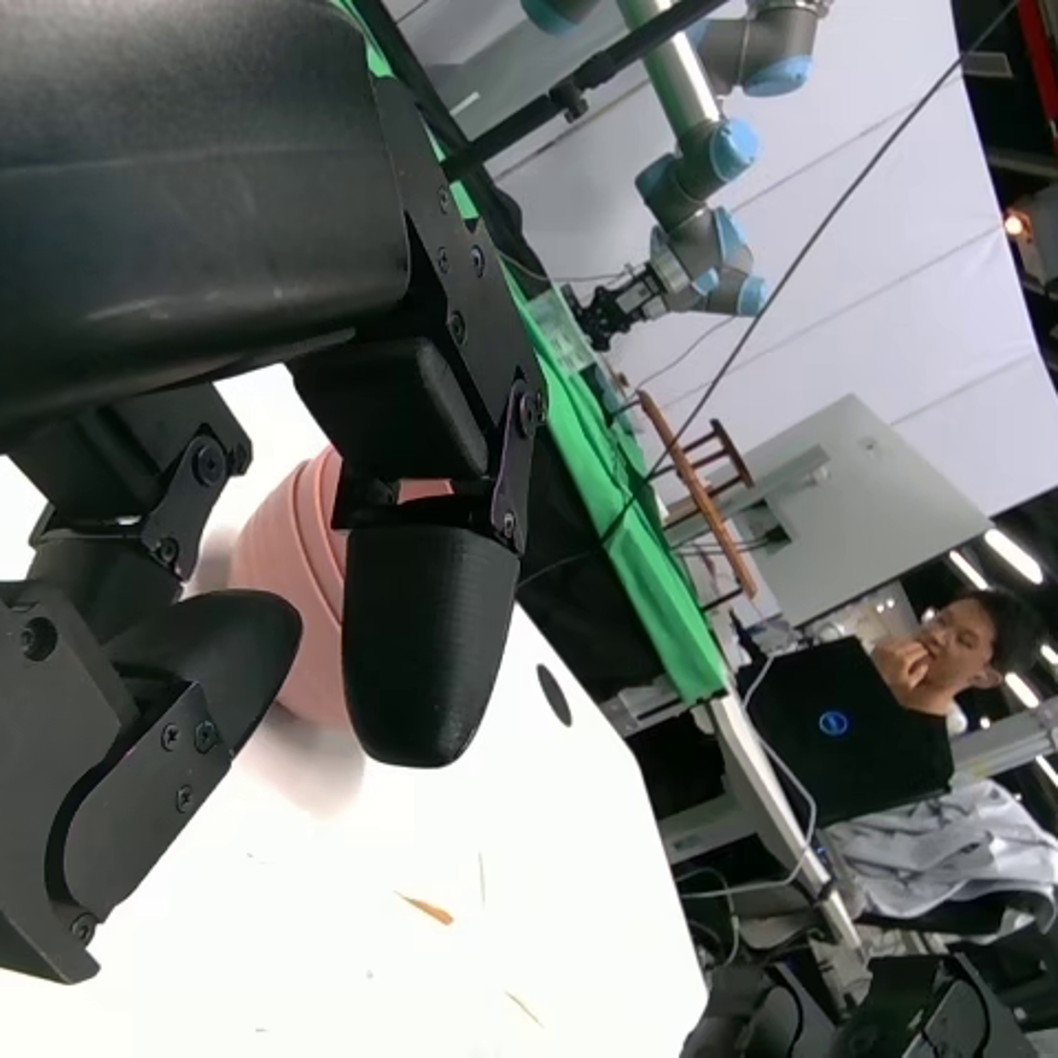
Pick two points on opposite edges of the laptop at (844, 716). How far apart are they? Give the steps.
True size ≈ 36.1 cm
Edges: (802, 651), (900, 802)
Size in the image = √((900 − 802)² + (802 − 651)²) = 180 px
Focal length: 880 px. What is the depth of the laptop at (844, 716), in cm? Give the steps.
Distance from the camera = focal length × true size / size in the image = 880 × 36.1 / 180 = 176.5 cm
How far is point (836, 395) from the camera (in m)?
2.53
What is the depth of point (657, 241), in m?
1.45
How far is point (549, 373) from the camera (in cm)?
109.0
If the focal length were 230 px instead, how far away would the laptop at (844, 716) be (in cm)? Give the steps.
Distance from the camera = focal length × true size / size in the image = 230 × 36.1 / 180 = 46.1 cm
